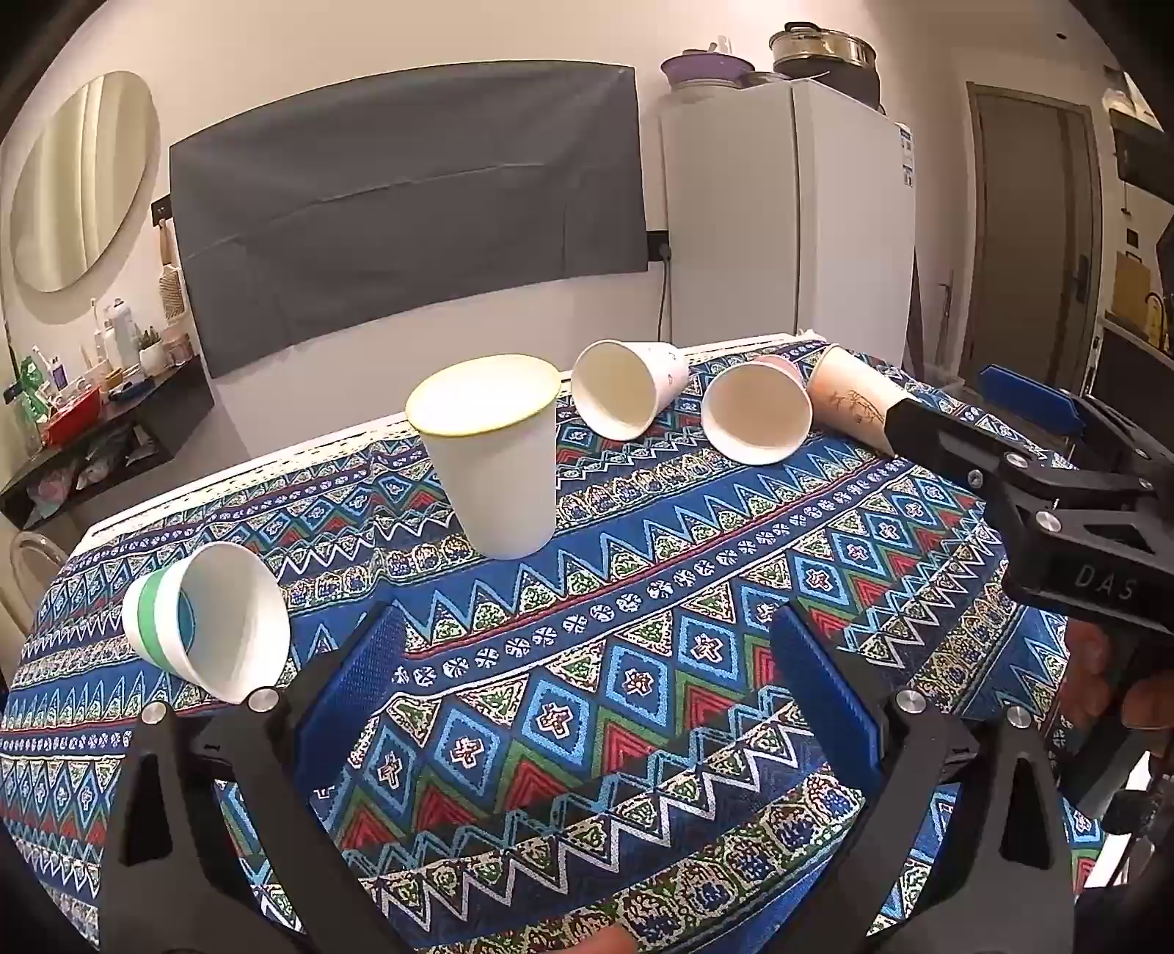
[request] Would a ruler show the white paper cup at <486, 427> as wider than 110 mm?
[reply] no
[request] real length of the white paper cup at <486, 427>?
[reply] about 100 mm
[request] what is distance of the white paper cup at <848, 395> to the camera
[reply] about 294 mm
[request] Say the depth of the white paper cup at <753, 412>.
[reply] about 297 mm
